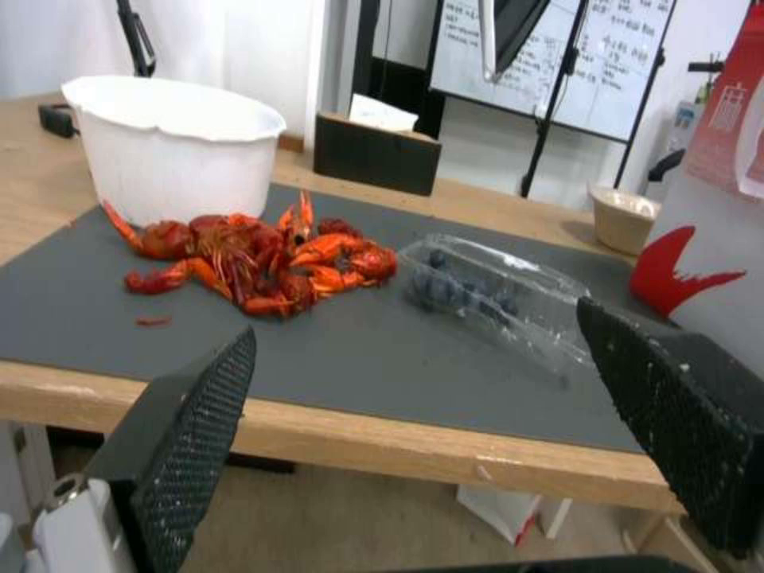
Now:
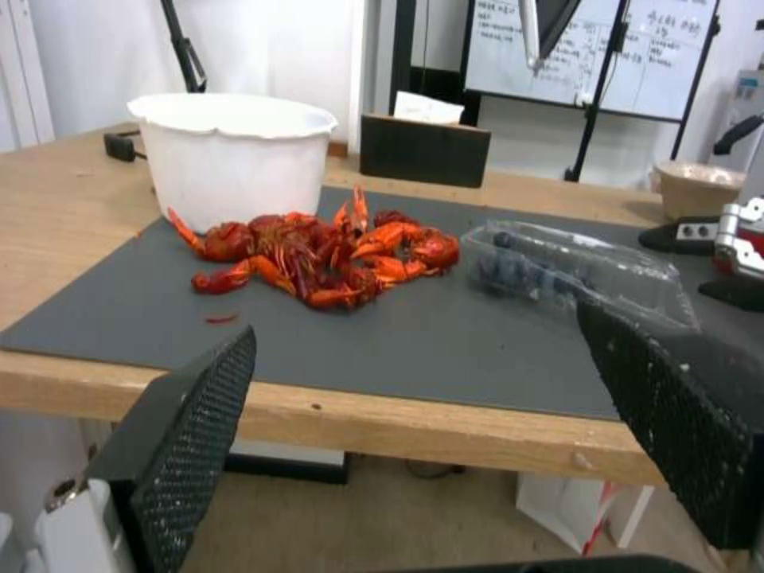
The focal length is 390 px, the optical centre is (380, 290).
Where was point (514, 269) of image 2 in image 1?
[443, 288]
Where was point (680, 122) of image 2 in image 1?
[627, 142]
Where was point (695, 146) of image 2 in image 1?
[639, 168]
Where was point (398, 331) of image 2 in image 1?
[328, 342]
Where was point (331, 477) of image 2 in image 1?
[278, 466]
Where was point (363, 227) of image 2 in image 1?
[305, 234]
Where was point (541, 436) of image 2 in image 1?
[448, 450]
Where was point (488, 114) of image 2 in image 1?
[451, 116]
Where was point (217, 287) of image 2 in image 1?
[151, 288]
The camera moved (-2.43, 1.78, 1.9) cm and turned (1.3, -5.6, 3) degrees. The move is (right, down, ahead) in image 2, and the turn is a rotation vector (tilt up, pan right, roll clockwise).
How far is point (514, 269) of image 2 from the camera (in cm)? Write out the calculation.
Match in image 1: (443, 288)
Lens distortion: small
Corrected for the turn = (443, 288) rotated by (-1.3, 5.6, -3) degrees = (483, 293)
Parallax in x = 483 - 514 = -31 px
Pixels from centre = 483 - 380 = 103 px
Depth = (focal length · move right - pixels from centre · move ahead) / parallax = (390 · (-2.43) - 103 · 1.9) / (-31) = (-947.7 - 195.7) / (-31) = -1143.4 / (-31) = 36.9 cm
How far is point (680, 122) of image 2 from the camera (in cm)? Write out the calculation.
Match in image 1: (627, 142)
Lens distortion: small, but non-square pixels can throw off triangulation
Estimated depth ≈ 269.6 cm
